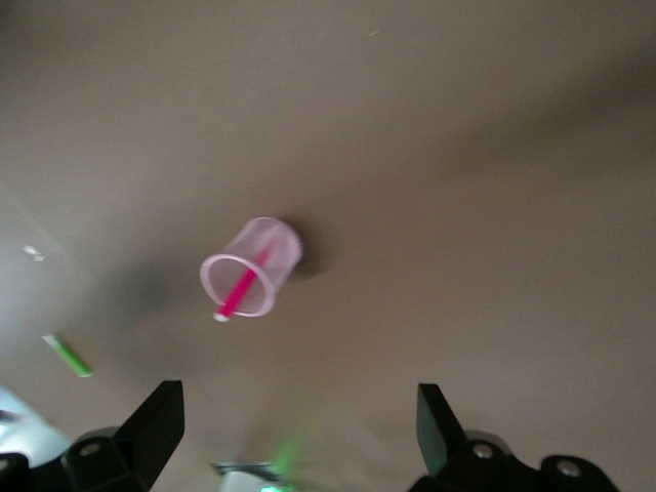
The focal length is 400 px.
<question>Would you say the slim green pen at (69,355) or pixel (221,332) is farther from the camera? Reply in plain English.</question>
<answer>Out of the slim green pen at (69,355) and pixel (221,332), the one further from the camera is the slim green pen at (69,355).</answer>
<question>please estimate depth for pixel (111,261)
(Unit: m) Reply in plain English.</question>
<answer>The camera is separated from pixel (111,261) by 0.680 m.</answer>
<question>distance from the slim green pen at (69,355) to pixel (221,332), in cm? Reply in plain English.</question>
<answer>As the crow flies, the slim green pen at (69,355) to pixel (221,332) is 50.6 cm.</answer>
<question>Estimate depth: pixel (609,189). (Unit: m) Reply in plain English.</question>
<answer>The camera sees pixel (609,189) at a depth of 0.367 m.</answer>
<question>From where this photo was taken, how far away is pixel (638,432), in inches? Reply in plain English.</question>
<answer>The camera is separated from pixel (638,432) by 20.0 in.</answer>
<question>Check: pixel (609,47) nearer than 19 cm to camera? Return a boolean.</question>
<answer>False</answer>
